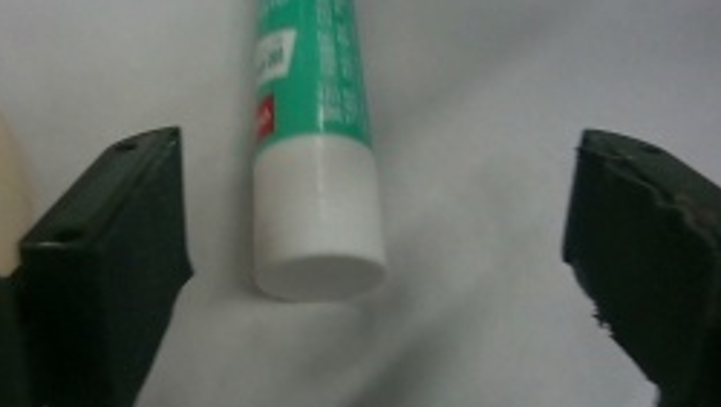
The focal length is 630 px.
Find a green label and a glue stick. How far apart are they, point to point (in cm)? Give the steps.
Green label: at (310, 64), depth ≈ 13.4 cm
Glue stick: at (318, 232), depth ≈ 11.5 cm
Gap across the image ≈ 3.3 cm
Depth gap = 13.4 − 11.5 = 1.9 cm
Straight-line distance = √(gap across the image² + depth gap²) = √(3.3² + 1.9²) = 3.8 cm
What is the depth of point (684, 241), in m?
0.072
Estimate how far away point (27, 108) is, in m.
0.152
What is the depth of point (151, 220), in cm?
8.4
